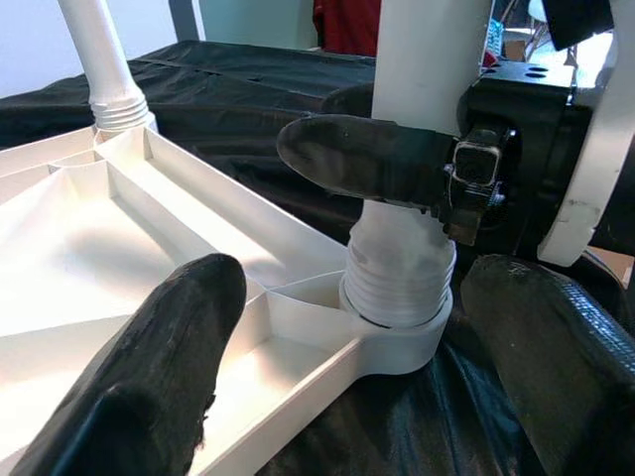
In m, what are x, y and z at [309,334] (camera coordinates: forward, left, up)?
(0.176, 0.006, -0.044)

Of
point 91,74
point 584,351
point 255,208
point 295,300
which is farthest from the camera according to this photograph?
point 91,74

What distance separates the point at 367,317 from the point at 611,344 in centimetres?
11.3

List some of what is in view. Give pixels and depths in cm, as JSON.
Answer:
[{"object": "white leg", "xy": [422, 89], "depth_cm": 12.3}]

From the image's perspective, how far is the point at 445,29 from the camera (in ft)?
0.377

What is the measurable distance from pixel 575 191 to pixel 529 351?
49 mm

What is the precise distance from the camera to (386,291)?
6.43 inches

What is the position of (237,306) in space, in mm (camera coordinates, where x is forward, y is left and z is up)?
(96, 20, -17)

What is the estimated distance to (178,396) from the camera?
63 millimetres

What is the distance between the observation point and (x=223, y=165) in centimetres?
32.3

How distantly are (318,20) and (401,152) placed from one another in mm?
1113

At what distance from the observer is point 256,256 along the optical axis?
9.22 inches

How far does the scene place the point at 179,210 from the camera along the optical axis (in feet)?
0.884

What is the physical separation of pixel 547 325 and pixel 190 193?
25.9cm

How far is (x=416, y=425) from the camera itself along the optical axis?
0.160 m

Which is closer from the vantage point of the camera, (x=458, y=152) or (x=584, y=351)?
(x=584, y=351)

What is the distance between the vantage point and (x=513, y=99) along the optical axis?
0.106 metres

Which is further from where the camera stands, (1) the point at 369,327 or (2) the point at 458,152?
(1) the point at 369,327
